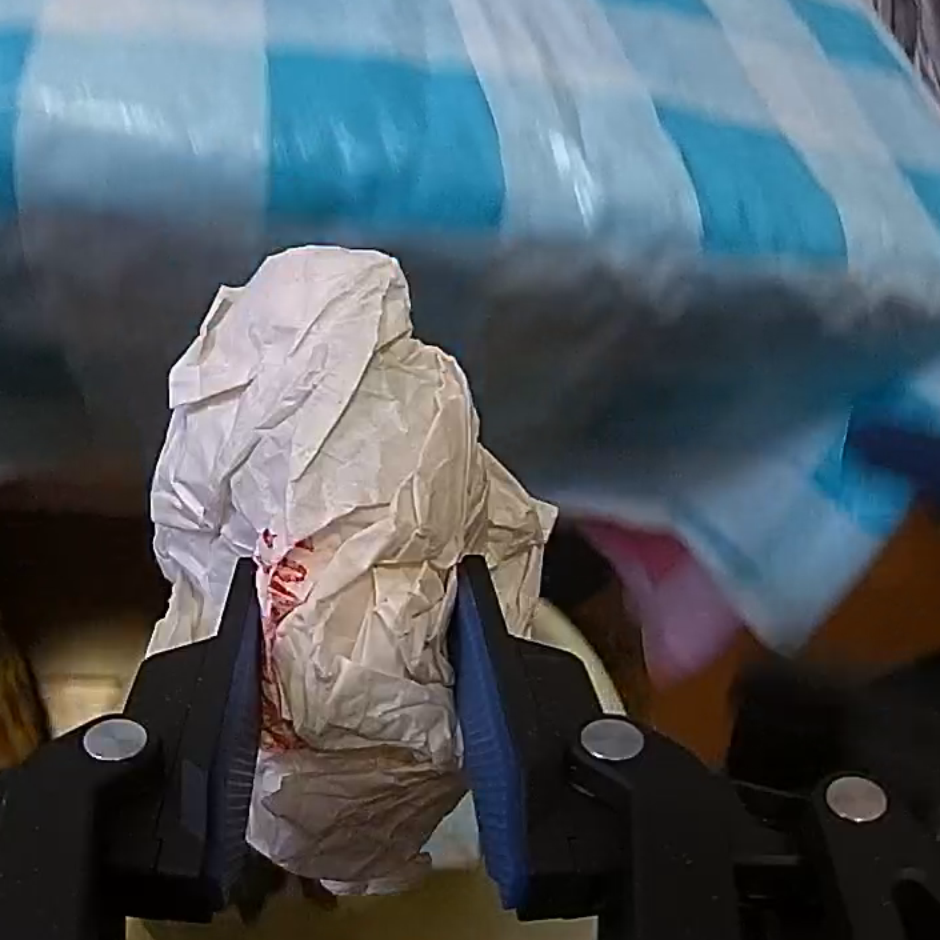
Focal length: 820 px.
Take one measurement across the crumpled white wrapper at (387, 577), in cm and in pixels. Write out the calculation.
Real size ≈ 6.3 cm
Edge pixels: (153, 539), (537, 602)
Size in pixels = √((537 − 153)² + (602 − 539)²) = 389 px
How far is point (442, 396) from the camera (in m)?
0.111
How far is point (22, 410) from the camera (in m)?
0.256
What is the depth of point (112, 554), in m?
0.528
